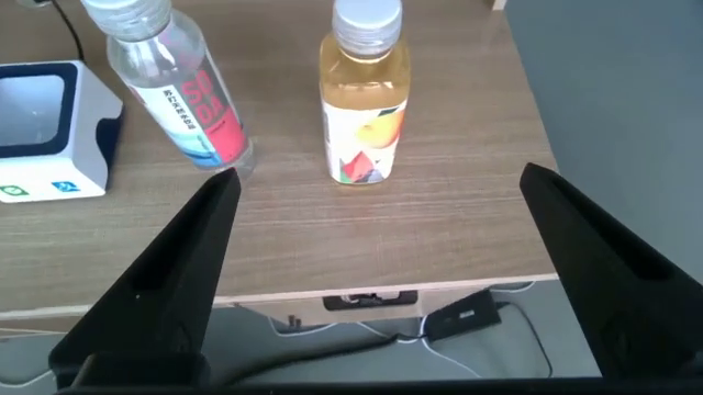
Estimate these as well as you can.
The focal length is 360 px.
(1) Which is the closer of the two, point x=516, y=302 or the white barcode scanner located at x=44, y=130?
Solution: the white barcode scanner located at x=44, y=130
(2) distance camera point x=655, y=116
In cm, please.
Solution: 126cm
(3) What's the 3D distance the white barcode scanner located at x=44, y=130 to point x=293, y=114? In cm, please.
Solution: 23cm
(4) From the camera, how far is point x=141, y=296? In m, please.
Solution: 0.07m
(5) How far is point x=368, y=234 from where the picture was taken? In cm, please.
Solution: 34cm
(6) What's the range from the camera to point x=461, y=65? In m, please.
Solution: 0.42m
